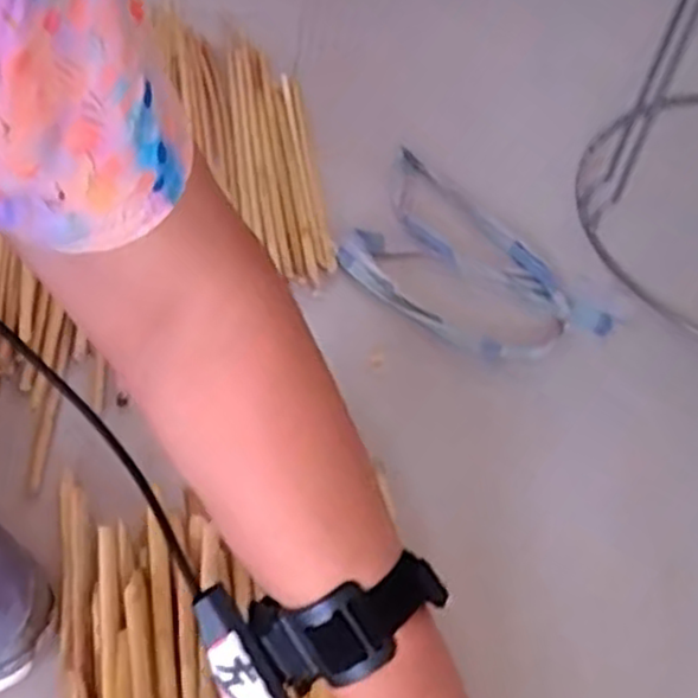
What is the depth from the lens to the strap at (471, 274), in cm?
72.3
